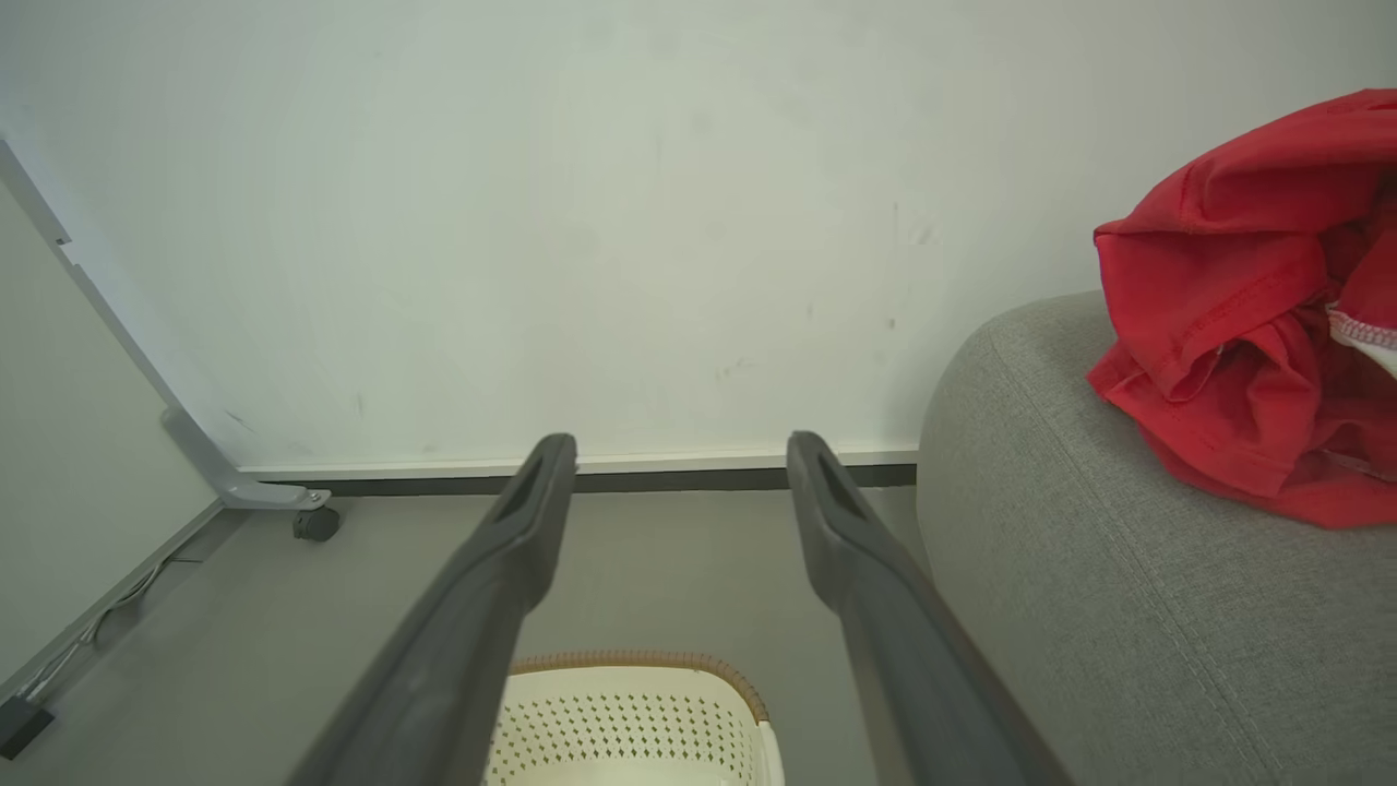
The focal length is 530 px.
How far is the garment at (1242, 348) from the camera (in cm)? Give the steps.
Real size ≈ 16.1 cm
Endpoints: (1242, 135), (1242, 500)
Size in pixels = 500 − 135 = 365 px
Distance = focal length × real size ÷ size in pixels = 530 × 16.1 ÷ 365 = 23.4 cm
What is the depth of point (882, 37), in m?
0.45
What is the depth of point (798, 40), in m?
0.46
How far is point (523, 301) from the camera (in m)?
0.65
